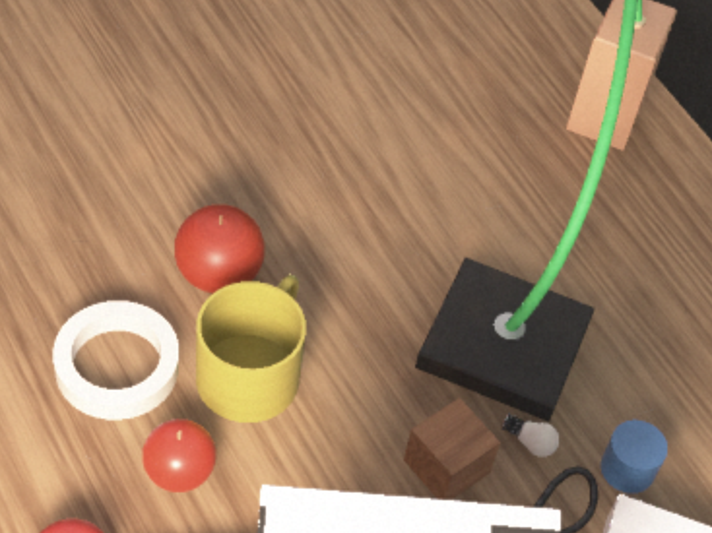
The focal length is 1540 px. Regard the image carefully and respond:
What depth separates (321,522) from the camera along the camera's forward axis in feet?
3.040

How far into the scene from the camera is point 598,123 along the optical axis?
5.003 ft

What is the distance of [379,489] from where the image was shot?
1289mm

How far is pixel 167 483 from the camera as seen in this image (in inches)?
48.75

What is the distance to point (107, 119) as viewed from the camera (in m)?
1.502

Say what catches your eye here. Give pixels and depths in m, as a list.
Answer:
- bulb (532, 435): 1.306 m
- block (451, 450): 1.257 m

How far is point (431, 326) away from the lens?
1362 millimetres

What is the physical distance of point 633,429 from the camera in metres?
1.299

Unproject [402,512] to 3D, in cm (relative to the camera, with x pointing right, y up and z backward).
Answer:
(2.8, -15.0, -93.5)

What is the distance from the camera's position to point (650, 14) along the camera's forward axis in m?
1.471
